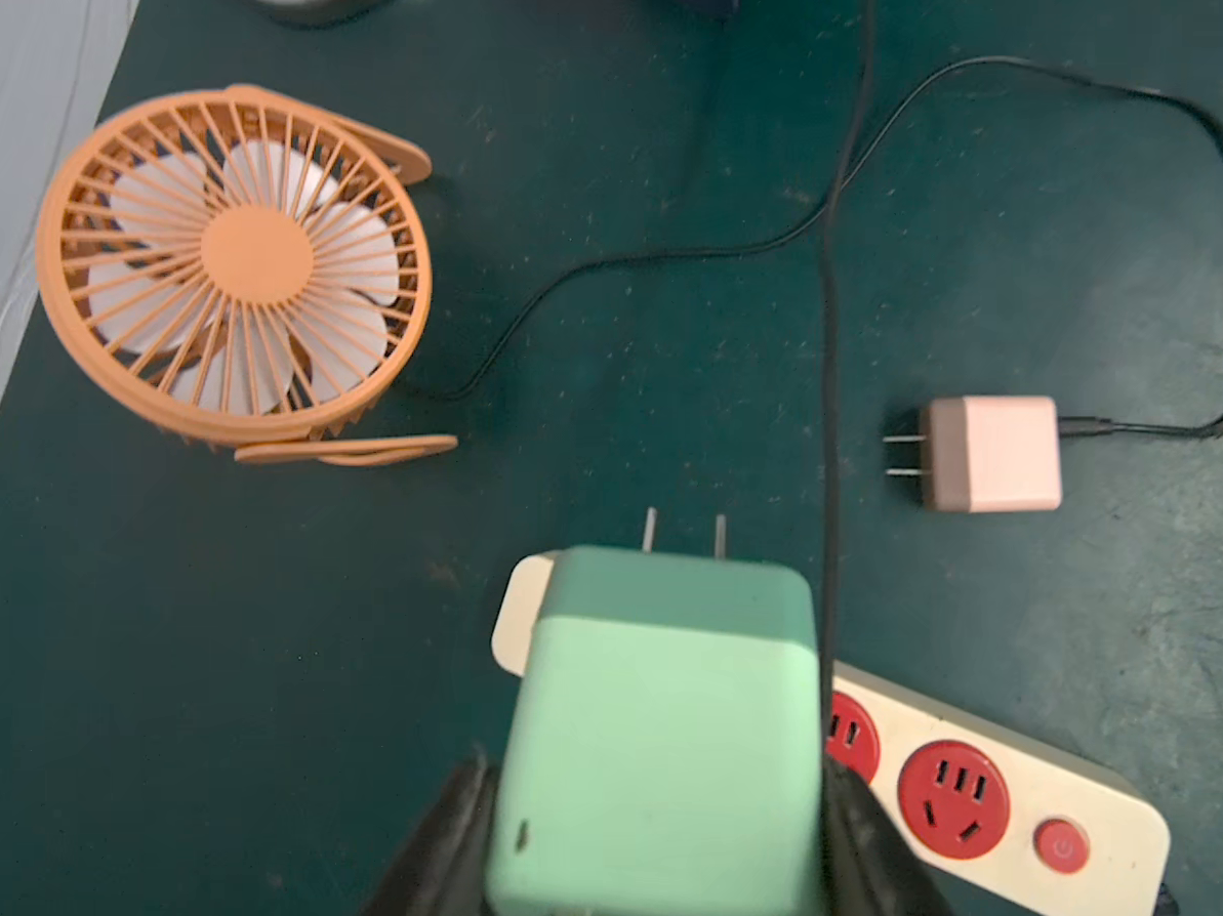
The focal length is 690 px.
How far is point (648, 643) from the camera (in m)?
0.09
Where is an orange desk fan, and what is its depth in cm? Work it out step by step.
Pixel: (234, 250)
Opposite edges: (222, 90), (256, 462)
Apparent size = sqrt((256 - 222)^2 + (462 - 90)^2) = 374 px
Real size ≈ 13.3 cm
Distance = focal length * real size / apparent size = 690 * 13.3 / 374 = 24.5 cm
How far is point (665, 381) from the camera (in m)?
0.31
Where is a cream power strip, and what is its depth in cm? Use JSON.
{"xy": [1013, 814], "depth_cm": 23.6}
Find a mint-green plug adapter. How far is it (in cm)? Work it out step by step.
Pixel: (658, 784)
Opposite edges: (509, 736), (820, 781)
Apparent size = sqrt((820 - 509)^2 + (781 - 736)^2) = 314 px
Real size ≈ 3.8 cm
Distance = focal length * real size / apparent size = 690 * 3.8 / 314 = 8.4 cm
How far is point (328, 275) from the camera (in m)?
0.27
